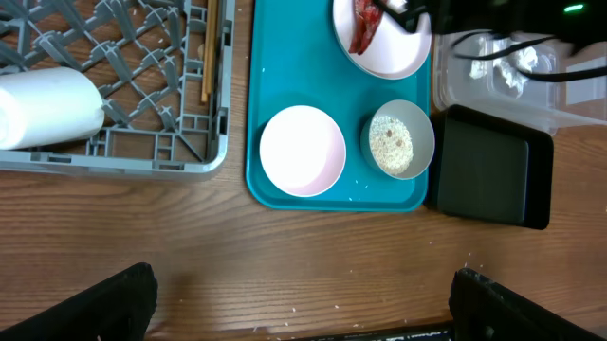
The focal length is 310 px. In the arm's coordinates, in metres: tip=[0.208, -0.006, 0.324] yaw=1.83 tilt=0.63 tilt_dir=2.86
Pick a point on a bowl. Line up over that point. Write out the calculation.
Bowl: pixel (302, 145)
Where the gripper would land: (214, 212)
Offset right in the image ≈ 0.115 m
Offset up in the image ≈ 0.094 m
Image right, in the arm's axes = (cos(yaw), sin(yaw)) = (cos(1.83), sin(1.83)) = (-0.256, 0.967)
Image up, in the arm's axes = (-sin(yaw), cos(yaw)) = (-0.967, -0.256)
Move = offset right · image right + offset up · image up = 0.115 · (-0.256, 0.967) + 0.094 · (-0.967, -0.256) = (-0.120, 0.087) m
Target = tip + move = (0.208, -0.006) + (-0.120, 0.087) = (0.088, 0.081) m
Distance to move = √((-0.120)² + 0.087²) = 0.148 m
Lined up before the move (within 0.02 m)? 0.148 ≥ 0.02, so no
